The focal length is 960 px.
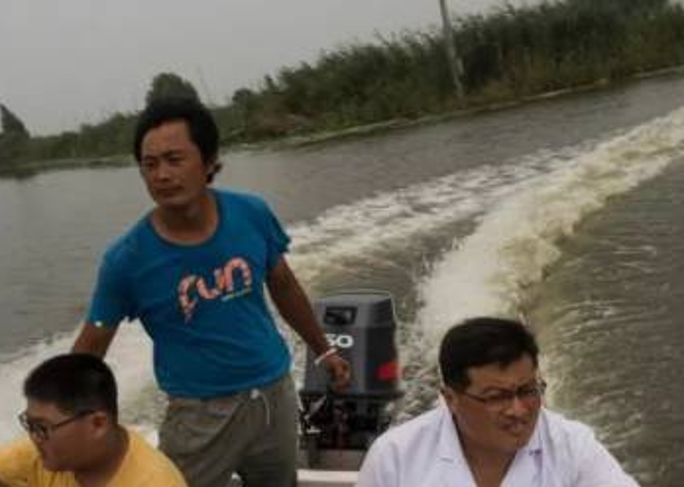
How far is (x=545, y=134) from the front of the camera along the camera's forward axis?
516 inches

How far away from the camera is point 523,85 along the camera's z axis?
20608 millimetres

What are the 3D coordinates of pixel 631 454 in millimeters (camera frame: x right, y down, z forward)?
(1190, 867, 3884)

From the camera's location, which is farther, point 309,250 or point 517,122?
point 517,122

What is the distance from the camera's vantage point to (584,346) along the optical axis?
5112mm

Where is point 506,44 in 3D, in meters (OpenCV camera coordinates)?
(3.81, -4.63, 22.34)

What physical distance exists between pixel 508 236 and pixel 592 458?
5724mm

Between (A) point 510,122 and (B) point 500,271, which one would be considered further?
(A) point 510,122

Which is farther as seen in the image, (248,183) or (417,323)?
(248,183)

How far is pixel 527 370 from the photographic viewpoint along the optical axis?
1.80m

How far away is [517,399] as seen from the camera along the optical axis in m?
1.80

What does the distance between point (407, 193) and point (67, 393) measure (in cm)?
854

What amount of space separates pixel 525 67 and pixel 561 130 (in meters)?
8.52

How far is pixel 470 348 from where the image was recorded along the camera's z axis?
5.93 feet

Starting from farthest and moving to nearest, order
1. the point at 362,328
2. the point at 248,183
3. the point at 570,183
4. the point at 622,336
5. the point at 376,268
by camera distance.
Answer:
the point at 248,183
the point at 570,183
the point at 376,268
the point at 622,336
the point at 362,328

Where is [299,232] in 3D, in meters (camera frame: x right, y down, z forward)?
(-0.40, -0.10, 9.10)

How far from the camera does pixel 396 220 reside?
8.96 metres

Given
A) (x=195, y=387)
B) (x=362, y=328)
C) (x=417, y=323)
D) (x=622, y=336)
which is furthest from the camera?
(x=417, y=323)

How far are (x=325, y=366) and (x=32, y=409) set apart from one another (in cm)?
112

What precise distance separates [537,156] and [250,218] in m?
9.36

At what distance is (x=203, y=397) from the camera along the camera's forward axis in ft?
7.78

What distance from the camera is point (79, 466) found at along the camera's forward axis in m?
1.93

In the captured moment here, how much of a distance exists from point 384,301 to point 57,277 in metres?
6.37
